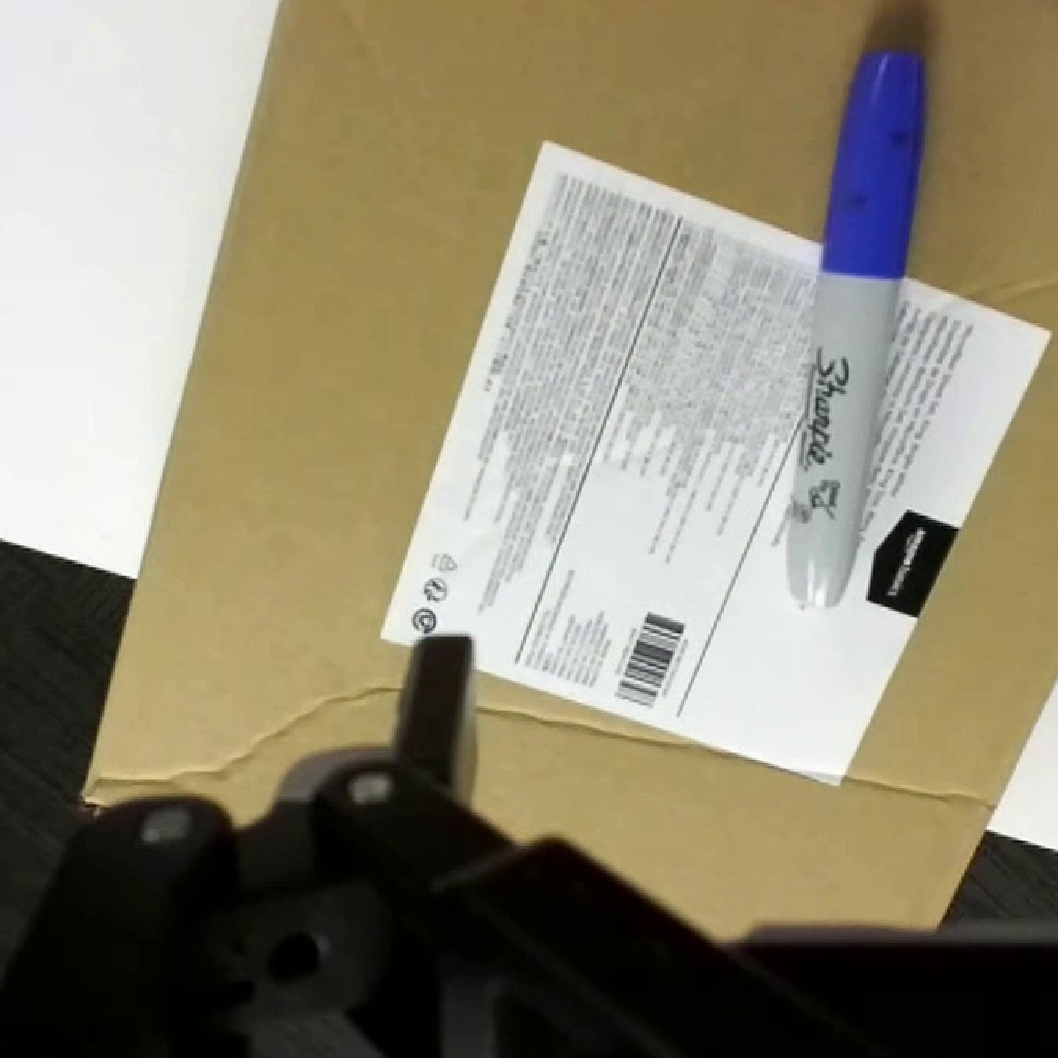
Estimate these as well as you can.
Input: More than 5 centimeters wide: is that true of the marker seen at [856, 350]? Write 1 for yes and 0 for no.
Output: 0
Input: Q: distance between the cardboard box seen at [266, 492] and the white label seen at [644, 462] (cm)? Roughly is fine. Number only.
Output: 10
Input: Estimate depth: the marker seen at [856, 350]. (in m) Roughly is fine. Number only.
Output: 0.28
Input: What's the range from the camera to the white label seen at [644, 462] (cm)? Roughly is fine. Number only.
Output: 31
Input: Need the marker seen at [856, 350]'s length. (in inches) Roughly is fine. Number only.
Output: 5
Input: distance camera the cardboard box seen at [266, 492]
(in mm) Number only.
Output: 305
